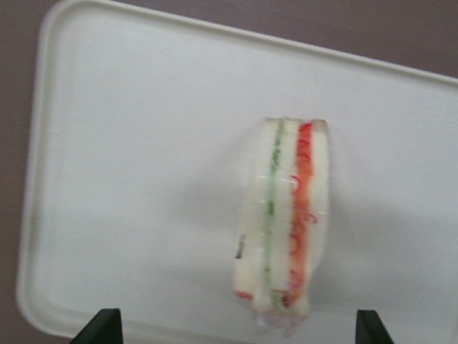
How far back from the lens is the sandwich? Report lengths in cm. Digits only. -> 25.4
How far back from the lens is the tray? Report lengths in cm. Digits only. -> 30.5
Grasp planning: width of the sandwich? Report lengths in cm. Digits only. -> 5.8
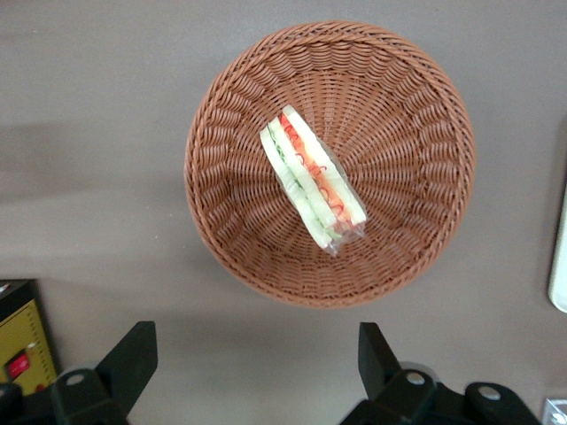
How far back from the lens is the basket? Report lengths in cm. Digits only. -> 39.6
How far back from the lens is the sandwich? Report lengths in cm. Digits only. -> 30.5
Grasp planning: width of the basket? Report lengths in cm. Digits only. -> 28.7
